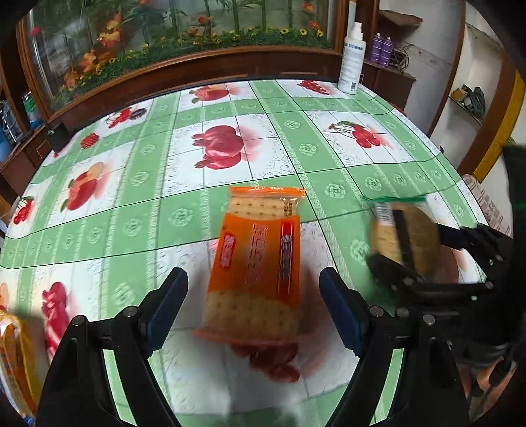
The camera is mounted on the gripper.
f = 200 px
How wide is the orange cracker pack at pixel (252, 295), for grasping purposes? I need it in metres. 0.056m
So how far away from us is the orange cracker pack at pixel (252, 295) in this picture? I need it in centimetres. 11.7cm
